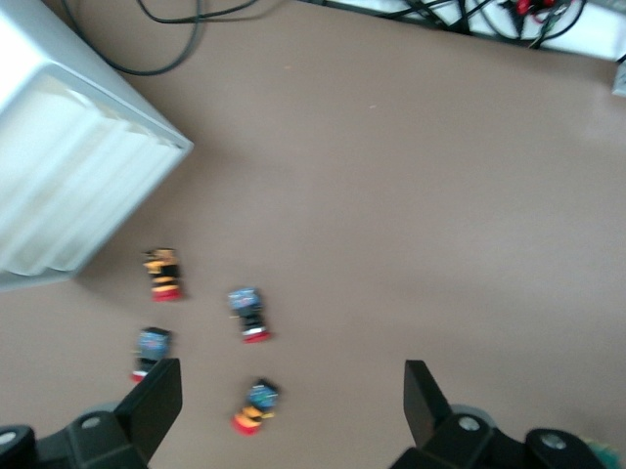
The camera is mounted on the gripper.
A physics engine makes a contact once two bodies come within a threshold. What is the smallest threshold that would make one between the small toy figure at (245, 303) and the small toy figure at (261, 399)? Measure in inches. 2.0 inches
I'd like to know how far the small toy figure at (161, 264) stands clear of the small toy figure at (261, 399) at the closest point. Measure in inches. 6.5 inches
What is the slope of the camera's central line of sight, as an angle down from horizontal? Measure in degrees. 86 deg
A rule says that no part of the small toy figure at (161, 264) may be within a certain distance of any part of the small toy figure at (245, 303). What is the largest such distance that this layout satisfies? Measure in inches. 2.7 inches
